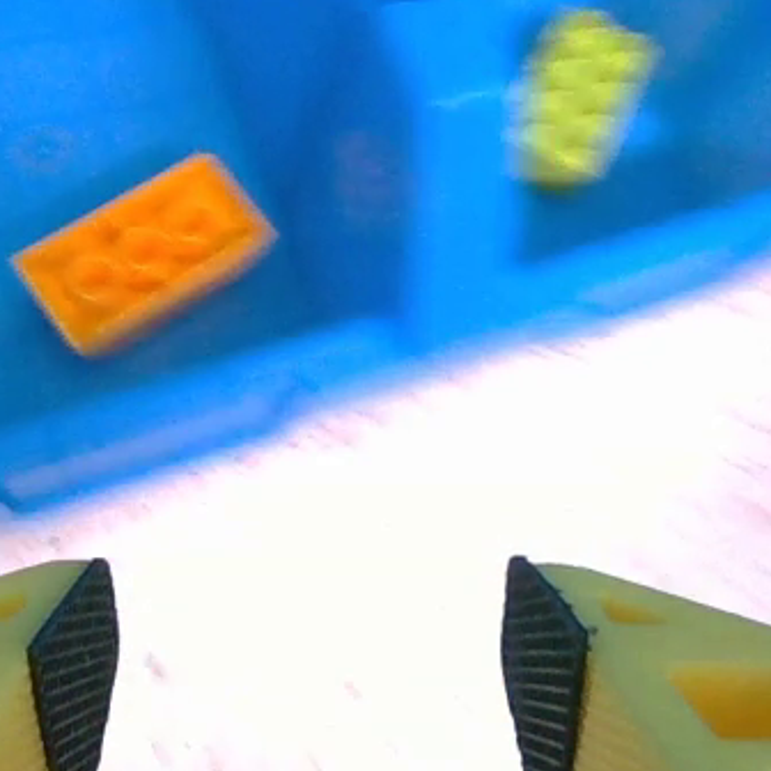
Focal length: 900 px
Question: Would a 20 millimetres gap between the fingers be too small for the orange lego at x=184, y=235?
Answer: yes

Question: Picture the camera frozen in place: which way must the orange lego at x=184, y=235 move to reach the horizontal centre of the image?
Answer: right

